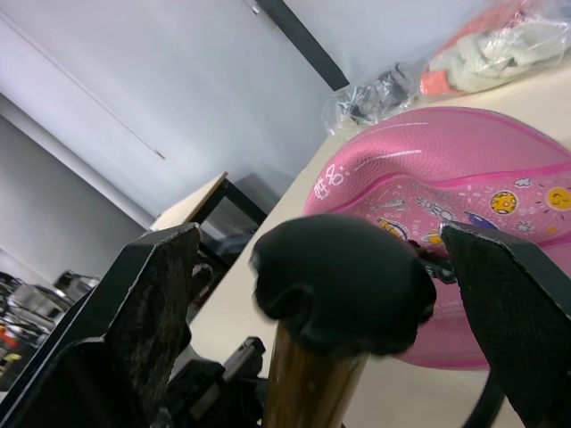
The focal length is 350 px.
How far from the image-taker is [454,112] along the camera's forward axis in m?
0.19

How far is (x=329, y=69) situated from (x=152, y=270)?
3.492 ft

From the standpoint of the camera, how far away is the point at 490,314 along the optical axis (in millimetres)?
78

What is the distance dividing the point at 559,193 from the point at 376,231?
0.412ft

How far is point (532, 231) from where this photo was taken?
0.529ft

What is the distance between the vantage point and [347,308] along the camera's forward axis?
7.5 cm

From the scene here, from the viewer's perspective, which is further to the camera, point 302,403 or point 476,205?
point 476,205

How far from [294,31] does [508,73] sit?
28.21 inches

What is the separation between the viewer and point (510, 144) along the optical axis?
169 mm

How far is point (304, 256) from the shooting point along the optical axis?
83mm

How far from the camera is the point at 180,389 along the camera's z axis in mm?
195

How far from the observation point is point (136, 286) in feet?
0.21

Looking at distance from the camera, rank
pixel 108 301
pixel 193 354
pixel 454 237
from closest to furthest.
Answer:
pixel 108 301, pixel 454 237, pixel 193 354

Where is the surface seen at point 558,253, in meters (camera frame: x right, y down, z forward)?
(0.126, 0.019, 0.158)

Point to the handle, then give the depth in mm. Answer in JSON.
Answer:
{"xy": [343, 281], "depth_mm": 78}

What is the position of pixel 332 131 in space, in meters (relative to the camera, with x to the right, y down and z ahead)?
(0.100, -0.175, 0.753)

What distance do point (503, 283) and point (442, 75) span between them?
526 millimetres

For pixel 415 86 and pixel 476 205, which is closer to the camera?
pixel 476 205
